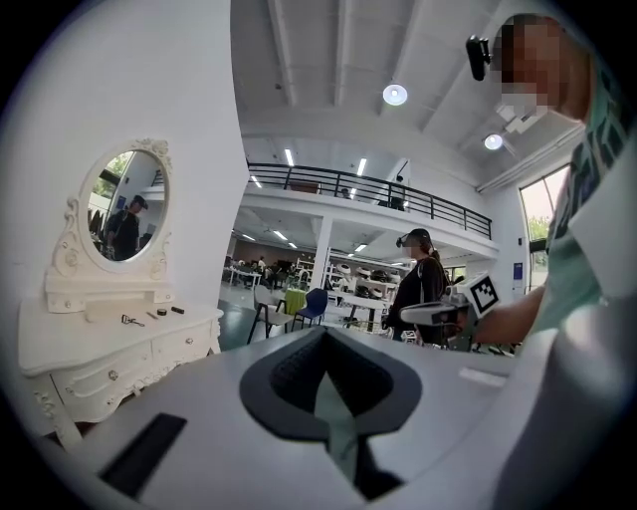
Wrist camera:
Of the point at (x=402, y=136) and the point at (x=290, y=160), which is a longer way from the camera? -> The point at (x=290, y=160)
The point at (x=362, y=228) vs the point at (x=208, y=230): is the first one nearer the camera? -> No
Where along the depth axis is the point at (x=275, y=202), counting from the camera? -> 323 centimetres
